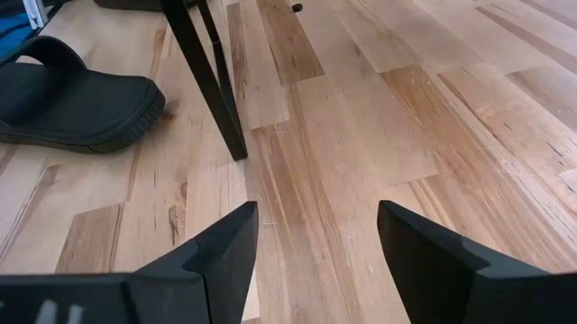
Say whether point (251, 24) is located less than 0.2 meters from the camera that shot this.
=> no
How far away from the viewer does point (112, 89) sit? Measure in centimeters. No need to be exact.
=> 27 centimeters
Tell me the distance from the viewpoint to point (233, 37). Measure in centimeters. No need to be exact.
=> 36 centimeters
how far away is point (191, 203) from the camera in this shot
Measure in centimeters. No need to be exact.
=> 21 centimeters
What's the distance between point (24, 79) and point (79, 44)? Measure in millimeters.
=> 136 millimeters
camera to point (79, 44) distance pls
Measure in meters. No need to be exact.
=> 0.42 meters
